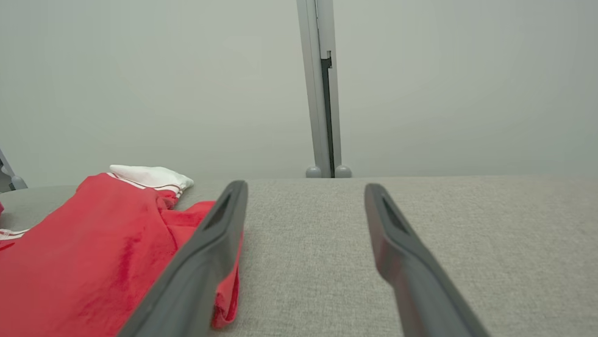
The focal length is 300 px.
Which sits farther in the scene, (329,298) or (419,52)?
(419,52)

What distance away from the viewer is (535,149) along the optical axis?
1.900 ft

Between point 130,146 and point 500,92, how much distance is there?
33.96 inches

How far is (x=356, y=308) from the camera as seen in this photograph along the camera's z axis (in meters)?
0.211

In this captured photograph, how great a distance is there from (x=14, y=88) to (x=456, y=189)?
3.488ft

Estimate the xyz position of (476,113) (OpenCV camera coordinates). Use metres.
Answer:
(0.352, -0.109, 0.577)

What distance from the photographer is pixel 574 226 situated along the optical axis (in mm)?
260

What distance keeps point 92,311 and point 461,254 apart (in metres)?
0.284

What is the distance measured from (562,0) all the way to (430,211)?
470mm

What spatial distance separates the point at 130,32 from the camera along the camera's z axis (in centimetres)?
65.5

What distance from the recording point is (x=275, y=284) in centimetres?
23.9

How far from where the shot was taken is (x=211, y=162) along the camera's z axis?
0.762m

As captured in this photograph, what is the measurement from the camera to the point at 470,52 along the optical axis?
53.4 centimetres

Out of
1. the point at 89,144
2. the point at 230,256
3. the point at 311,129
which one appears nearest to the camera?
the point at 230,256

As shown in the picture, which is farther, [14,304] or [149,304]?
[14,304]

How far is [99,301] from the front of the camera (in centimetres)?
20.8

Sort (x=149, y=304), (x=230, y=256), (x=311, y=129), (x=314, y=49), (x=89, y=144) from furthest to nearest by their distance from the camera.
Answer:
(x=89, y=144) → (x=311, y=129) → (x=314, y=49) → (x=230, y=256) → (x=149, y=304)

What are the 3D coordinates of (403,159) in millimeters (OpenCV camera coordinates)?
(232, -21, 654)

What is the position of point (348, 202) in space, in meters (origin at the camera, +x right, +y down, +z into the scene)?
(0.057, 0.040, 0.343)

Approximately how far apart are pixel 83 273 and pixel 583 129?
79.1 centimetres

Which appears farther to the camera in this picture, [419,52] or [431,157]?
[431,157]

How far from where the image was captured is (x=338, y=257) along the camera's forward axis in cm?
25.8

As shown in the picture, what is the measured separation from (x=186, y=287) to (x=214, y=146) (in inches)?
27.61
